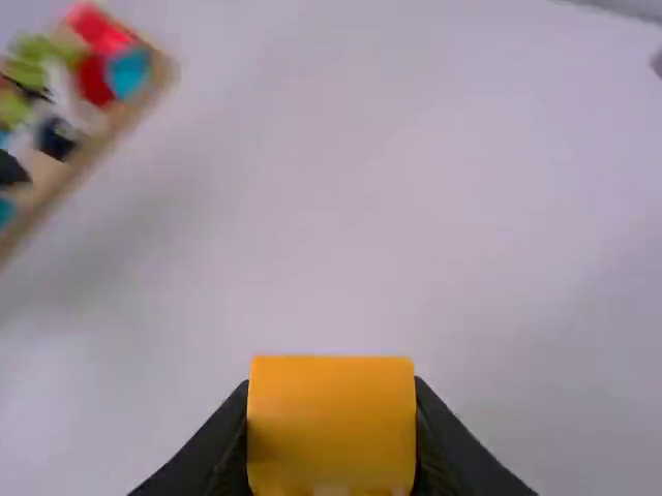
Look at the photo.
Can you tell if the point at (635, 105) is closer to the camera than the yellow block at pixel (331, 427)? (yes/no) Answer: No.
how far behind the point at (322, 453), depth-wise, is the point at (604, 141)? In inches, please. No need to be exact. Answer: 6
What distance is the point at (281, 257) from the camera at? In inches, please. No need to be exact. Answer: 10
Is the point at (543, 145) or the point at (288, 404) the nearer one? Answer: point at (288, 404)
